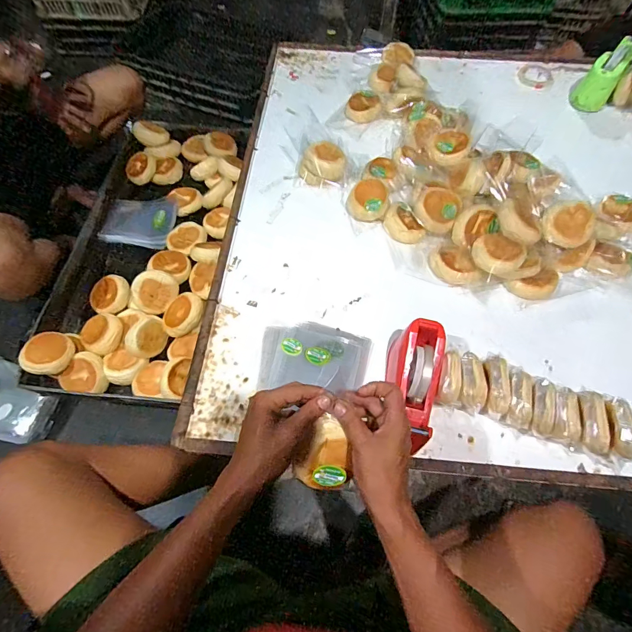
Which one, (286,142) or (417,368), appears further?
(286,142)

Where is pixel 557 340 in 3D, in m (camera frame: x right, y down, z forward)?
(0.478, 0.048, 0.746)

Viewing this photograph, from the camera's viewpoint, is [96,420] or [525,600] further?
[96,420]

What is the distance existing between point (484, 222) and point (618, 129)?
73.2 centimetres

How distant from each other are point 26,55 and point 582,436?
49.69 inches

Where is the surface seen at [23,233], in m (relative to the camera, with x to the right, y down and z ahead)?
(-0.684, -0.194, 0.882)

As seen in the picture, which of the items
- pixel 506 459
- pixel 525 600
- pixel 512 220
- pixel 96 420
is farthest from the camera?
pixel 96 420

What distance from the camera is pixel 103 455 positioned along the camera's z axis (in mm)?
579

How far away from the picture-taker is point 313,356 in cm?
69.0

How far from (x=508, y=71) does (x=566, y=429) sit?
1183mm

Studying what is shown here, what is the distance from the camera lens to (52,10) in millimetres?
1535

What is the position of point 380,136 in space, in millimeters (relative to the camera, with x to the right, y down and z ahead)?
(169, -470, 989)

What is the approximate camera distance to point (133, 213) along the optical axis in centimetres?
105.8

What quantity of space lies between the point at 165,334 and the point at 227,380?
27.1cm

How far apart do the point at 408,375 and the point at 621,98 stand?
46.59 inches

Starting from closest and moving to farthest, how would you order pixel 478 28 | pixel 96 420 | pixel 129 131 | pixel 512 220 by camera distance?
pixel 512 220 → pixel 96 420 → pixel 129 131 → pixel 478 28

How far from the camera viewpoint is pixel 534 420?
0.594 metres

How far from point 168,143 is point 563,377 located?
3.883 ft

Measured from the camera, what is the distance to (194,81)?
61.18 inches

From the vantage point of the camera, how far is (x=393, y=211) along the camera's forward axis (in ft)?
2.711

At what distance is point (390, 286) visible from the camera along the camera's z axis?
0.766 metres

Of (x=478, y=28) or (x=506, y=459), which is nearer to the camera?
(x=506, y=459)

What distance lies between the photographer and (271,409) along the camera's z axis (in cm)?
39.8
